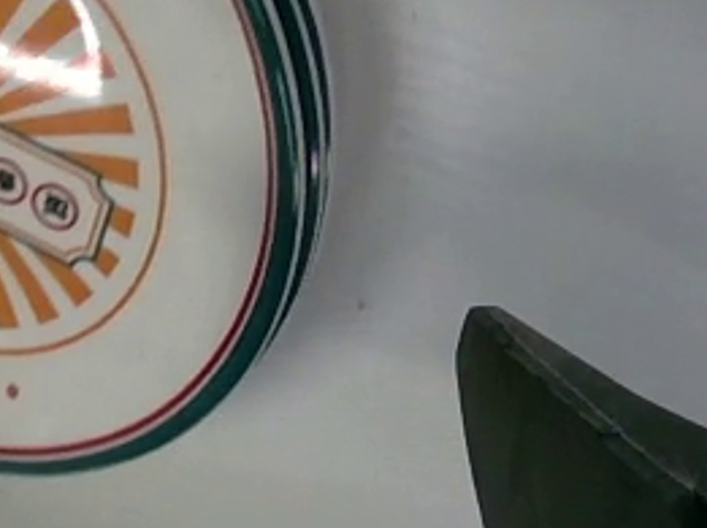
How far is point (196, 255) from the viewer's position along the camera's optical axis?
21.5 cm

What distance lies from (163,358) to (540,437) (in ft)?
0.421

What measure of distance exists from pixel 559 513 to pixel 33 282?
0.519 feet

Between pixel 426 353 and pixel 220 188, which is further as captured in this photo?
pixel 426 353

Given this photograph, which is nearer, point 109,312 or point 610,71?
point 610,71

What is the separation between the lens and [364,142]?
0.214m

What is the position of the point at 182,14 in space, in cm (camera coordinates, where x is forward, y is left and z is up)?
(18.9, 3.1, 4.5)

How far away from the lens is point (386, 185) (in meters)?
0.217

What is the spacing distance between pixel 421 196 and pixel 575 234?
0.031 meters

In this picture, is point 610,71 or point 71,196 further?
point 71,196

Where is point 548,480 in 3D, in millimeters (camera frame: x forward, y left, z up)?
(113, -20, -22)

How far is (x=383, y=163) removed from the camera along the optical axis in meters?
0.215

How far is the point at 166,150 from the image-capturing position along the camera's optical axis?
20.8cm

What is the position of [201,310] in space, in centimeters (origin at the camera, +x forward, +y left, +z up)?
(22.0, 3.2, -0.9)

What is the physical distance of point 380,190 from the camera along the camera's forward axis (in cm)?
21.9

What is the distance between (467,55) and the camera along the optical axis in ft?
0.656

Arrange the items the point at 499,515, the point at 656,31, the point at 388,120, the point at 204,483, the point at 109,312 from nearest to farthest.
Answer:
the point at 499,515
the point at 656,31
the point at 388,120
the point at 109,312
the point at 204,483

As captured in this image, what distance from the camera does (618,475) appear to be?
9.3 cm

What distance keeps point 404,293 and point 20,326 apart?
0.090m

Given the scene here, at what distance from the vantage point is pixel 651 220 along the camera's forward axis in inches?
8.11

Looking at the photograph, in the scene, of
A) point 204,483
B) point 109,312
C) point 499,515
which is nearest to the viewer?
point 499,515

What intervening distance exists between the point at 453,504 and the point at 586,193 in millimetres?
86

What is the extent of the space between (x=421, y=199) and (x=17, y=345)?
10.2 centimetres
